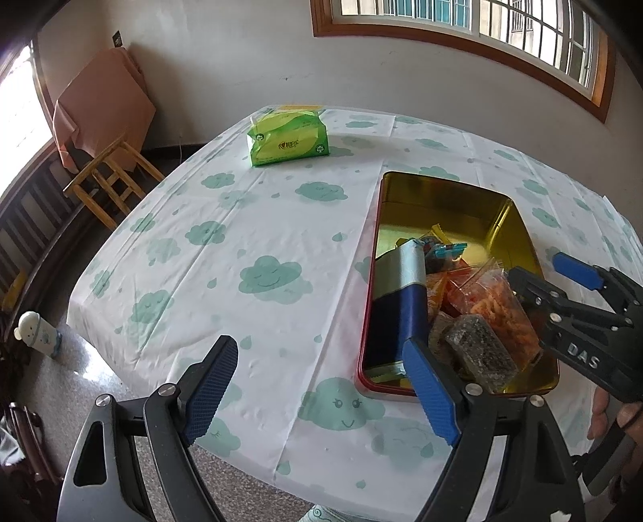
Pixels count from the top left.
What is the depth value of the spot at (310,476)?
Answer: About 14.4 cm
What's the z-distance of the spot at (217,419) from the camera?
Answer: About 17.3 cm
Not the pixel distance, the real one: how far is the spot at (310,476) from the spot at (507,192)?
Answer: About 47.1 cm
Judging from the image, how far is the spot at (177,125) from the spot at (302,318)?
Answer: About 214.8 cm
